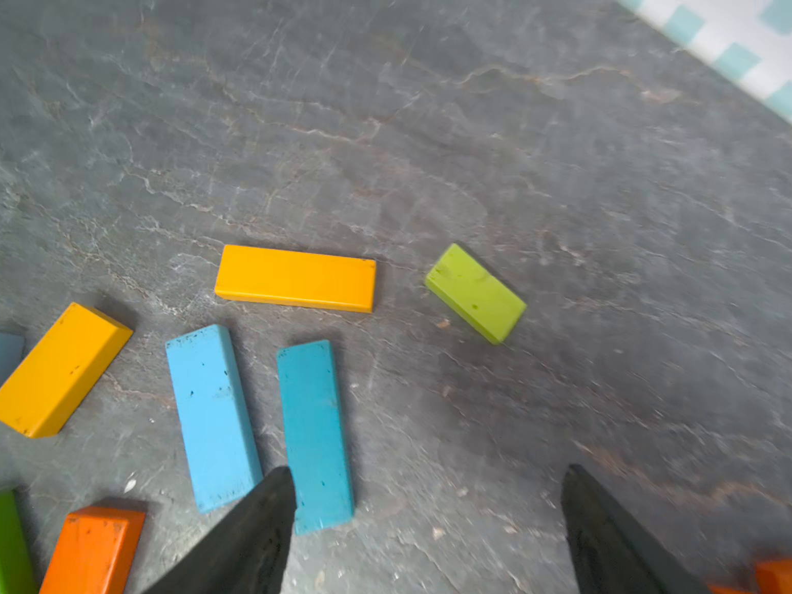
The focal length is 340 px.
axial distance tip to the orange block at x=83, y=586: 0.9 inches
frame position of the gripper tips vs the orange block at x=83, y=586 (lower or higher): higher
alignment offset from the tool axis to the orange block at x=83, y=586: left: 6.3 inches / down: 3.7 inches
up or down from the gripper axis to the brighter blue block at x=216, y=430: down
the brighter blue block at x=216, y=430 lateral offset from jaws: left: 4.5 inches
